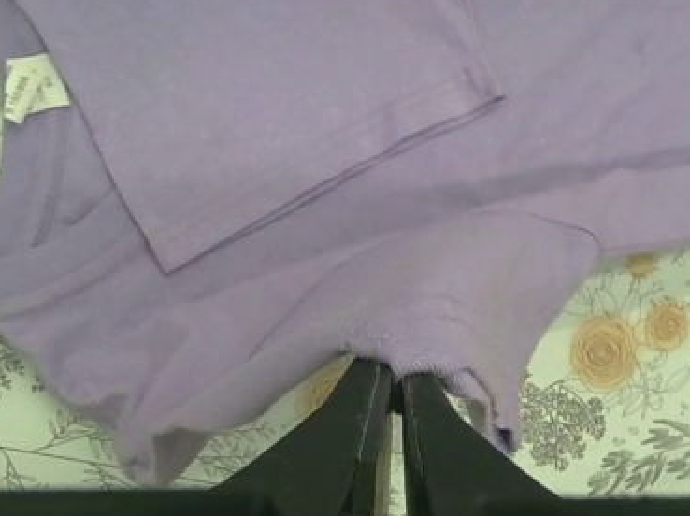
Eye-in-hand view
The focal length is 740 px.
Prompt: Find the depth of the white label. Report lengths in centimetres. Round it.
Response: 32 centimeters

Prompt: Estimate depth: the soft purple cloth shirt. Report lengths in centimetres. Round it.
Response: 37 centimeters

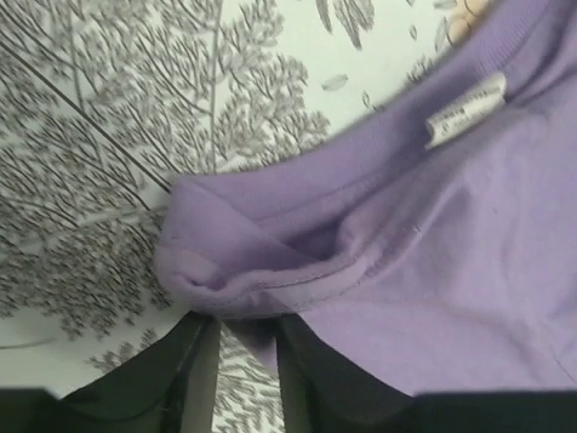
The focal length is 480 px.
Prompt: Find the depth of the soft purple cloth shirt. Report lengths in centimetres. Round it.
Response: 16 centimeters

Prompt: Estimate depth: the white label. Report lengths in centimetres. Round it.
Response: 13 centimeters

